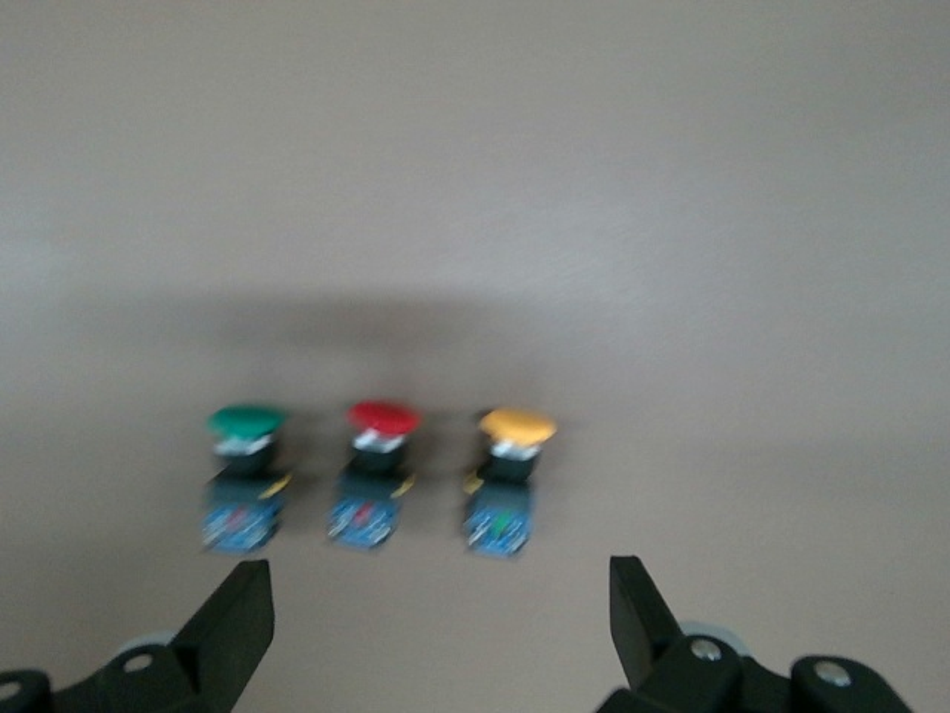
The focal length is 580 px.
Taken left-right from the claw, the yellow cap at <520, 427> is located 0.036 m right.
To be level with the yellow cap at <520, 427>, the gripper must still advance 0.162 m.
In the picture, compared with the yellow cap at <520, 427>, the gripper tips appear lower.
